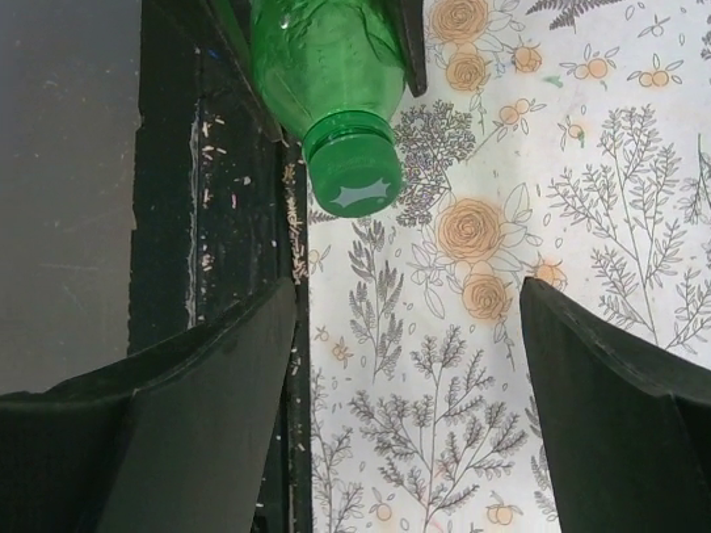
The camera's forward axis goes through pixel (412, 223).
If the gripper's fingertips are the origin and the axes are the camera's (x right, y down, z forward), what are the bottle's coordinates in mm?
(-29, -79, 30)

